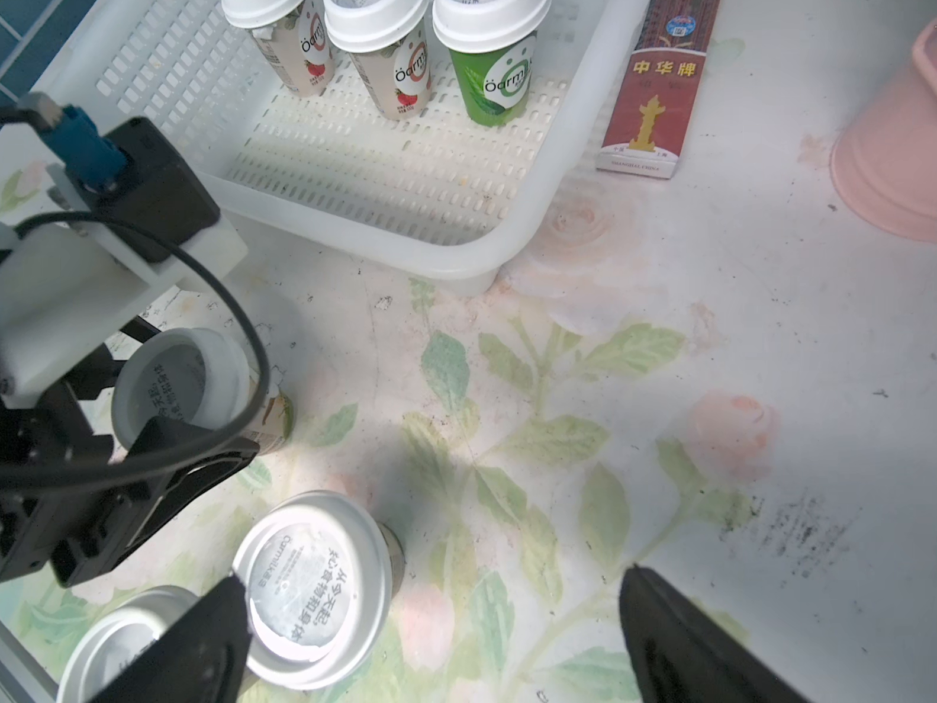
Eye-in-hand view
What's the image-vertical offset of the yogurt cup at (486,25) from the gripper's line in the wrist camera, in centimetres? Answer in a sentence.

On the wrist cam picture, the yogurt cup at (486,25) is away from where the fingers aim, vertically, by 14.5cm up.

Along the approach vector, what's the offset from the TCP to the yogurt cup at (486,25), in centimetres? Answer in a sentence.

The fingertips would draw level with the yogurt cup at (486,25) after a forward move of 22.3cm.

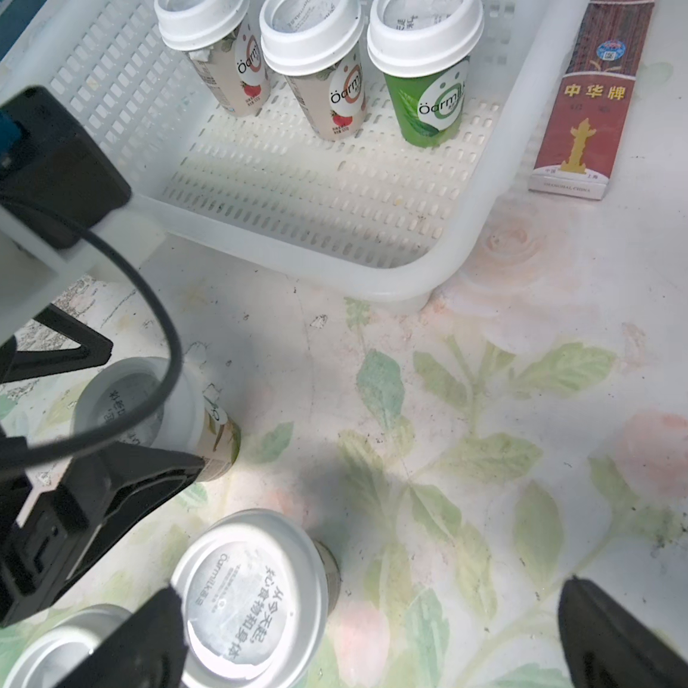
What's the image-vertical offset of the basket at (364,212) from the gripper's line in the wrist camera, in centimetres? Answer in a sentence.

On the wrist cam picture, the basket is away from where the fingers aim, vertically, by 5.0cm up.

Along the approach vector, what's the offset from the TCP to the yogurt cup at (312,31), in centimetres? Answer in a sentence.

The fingertips would draw level with the yogurt cup at (312,31) after a forward move of 25.9cm.

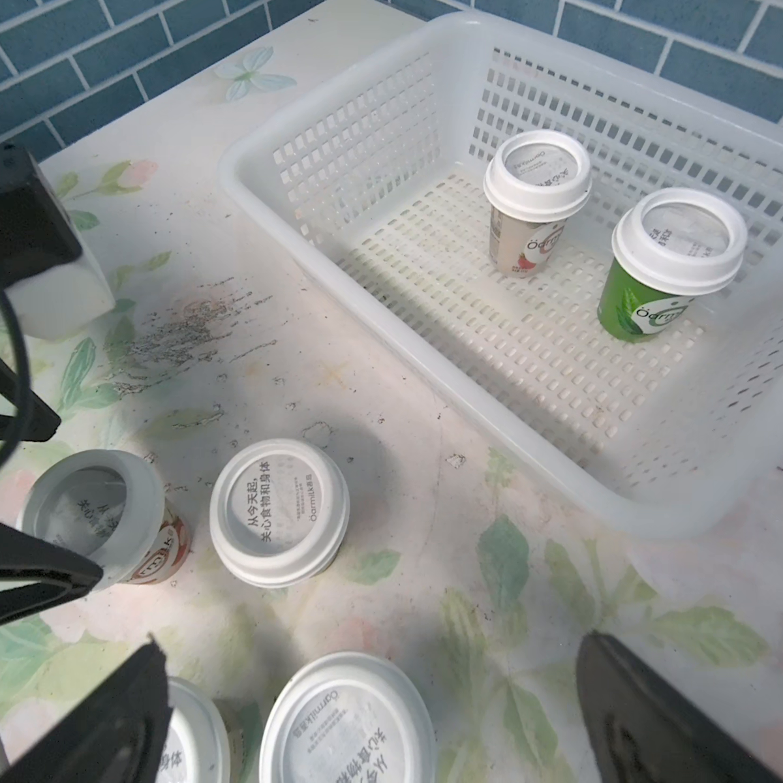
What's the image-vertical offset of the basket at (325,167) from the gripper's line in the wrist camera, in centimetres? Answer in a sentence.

On the wrist cam picture, the basket is away from where the fingers aim, vertically, by 8.9cm up.

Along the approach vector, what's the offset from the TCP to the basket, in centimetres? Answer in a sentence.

The fingertips would draw level with the basket after a forward move of 31.4cm.

